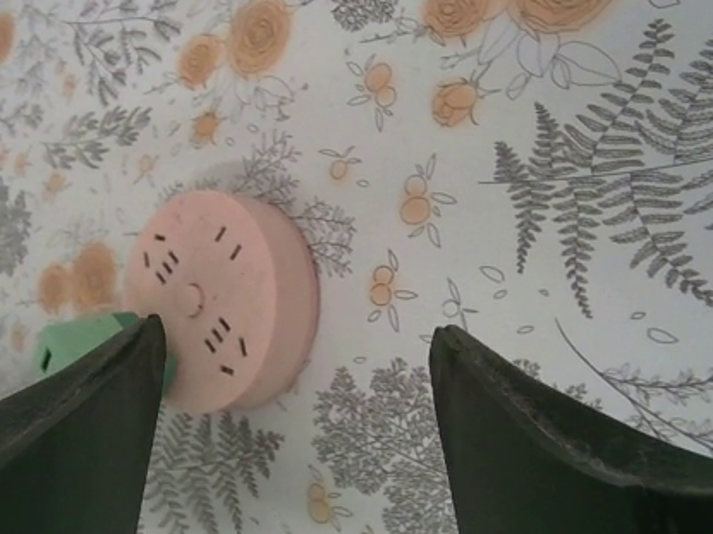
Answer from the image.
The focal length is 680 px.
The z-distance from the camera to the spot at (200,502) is 33 cm.
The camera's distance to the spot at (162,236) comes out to 31 cm.
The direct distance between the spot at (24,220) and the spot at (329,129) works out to 25 cm.
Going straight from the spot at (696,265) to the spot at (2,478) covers 21 cm.
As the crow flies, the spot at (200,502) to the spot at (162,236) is 13 cm.
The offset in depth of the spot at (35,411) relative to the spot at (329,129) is -21 cm.
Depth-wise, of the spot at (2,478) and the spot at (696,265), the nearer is the spot at (2,478).
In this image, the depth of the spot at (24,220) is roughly 43 cm.
